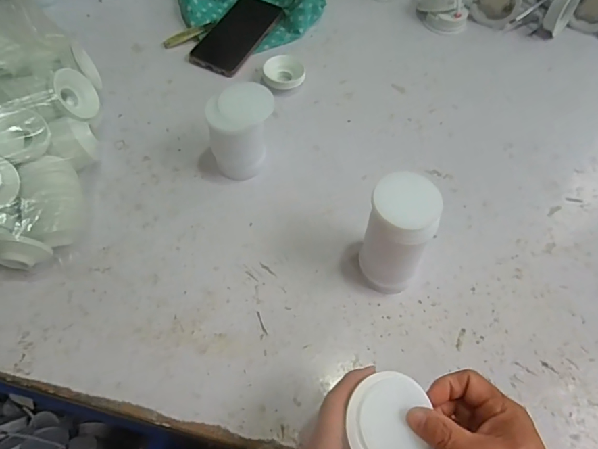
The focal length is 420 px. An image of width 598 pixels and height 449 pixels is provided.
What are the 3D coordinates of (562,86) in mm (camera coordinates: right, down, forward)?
(388, -203, 617)

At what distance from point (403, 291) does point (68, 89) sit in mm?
448

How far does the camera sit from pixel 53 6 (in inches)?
26.06

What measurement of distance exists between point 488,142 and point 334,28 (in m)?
0.297

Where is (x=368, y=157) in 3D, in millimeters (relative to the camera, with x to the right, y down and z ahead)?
(87, -83, 526)

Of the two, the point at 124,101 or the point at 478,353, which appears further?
the point at 124,101

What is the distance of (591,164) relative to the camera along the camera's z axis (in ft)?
1.747

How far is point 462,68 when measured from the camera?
62.2 cm

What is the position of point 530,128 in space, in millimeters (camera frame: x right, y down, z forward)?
(313, -130, 566)

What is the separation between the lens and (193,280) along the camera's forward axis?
441 millimetres

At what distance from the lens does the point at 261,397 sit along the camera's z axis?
385 mm

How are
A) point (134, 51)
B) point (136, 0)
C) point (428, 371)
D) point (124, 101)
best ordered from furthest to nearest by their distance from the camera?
point (136, 0)
point (134, 51)
point (124, 101)
point (428, 371)

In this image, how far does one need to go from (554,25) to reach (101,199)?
27.35 inches

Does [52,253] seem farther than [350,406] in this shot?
Yes

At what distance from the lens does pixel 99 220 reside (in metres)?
0.469

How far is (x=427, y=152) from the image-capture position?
53.5 cm

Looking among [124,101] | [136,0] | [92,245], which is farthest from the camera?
[136,0]

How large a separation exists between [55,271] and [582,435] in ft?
1.719

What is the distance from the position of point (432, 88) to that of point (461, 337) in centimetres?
35.6

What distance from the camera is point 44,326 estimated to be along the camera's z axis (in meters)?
0.411

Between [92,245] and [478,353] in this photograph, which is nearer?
[478,353]

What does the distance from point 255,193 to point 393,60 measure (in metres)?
0.315

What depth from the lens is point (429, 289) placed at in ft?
1.454
